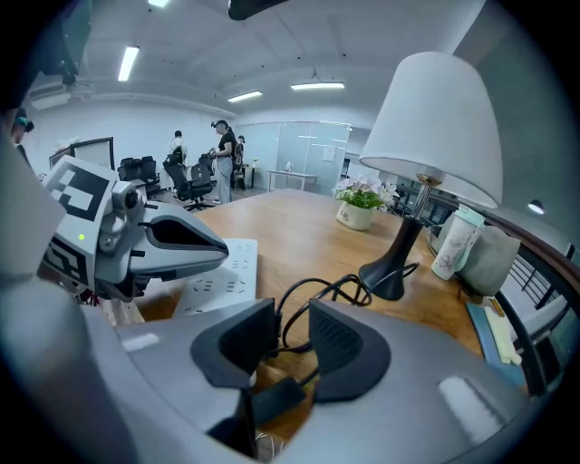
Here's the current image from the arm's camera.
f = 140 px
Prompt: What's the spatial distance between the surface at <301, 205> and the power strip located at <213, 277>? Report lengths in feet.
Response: 1.7

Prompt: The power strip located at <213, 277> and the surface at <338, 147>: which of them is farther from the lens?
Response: surface at <338, 147>

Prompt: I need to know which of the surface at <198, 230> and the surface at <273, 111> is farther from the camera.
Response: surface at <273, 111>

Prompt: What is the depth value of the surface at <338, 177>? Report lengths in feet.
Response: 12.7

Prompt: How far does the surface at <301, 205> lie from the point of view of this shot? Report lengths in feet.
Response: 2.1

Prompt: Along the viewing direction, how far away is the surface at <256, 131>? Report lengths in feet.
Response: 13.5

